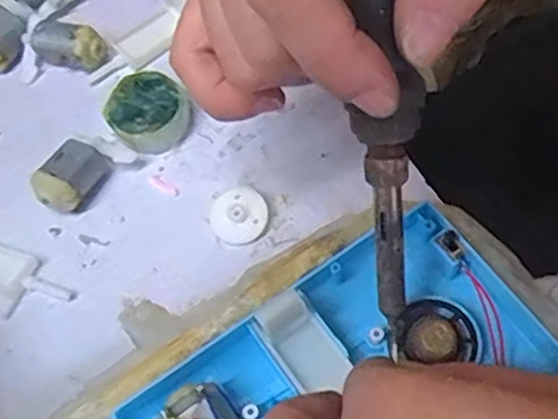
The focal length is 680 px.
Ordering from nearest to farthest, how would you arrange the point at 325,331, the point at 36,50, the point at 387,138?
the point at 387,138 → the point at 325,331 → the point at 36,50

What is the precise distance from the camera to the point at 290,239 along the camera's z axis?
278mm

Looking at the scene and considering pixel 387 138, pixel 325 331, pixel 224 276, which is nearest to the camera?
pixel 387 138

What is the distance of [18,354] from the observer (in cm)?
26.9

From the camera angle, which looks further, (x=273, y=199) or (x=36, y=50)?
(x=36, y=50)

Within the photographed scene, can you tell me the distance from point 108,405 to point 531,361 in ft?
0.428

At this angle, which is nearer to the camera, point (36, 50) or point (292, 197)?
point (292, 197)

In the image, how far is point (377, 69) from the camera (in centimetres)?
16.4

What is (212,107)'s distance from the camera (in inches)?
8.70

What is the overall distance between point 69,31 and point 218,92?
0.413ft

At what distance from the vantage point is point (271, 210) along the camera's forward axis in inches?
11.11

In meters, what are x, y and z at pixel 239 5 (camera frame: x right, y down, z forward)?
(-0.010, -0.055, 0.187)

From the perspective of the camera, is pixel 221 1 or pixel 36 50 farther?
pixel 36 50

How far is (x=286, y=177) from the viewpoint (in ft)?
0.958

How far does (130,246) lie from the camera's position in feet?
0.933

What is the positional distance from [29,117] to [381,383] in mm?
223

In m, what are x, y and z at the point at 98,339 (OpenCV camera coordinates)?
(-0.066, 0.048, 0.267)

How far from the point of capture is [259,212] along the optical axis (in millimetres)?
280

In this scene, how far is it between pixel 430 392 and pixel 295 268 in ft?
0.277

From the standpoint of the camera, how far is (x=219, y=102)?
220 millimetres

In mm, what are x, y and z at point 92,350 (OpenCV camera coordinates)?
(-68, 52, 265)

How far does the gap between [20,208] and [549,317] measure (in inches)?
8.41

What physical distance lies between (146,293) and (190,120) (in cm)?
7.8
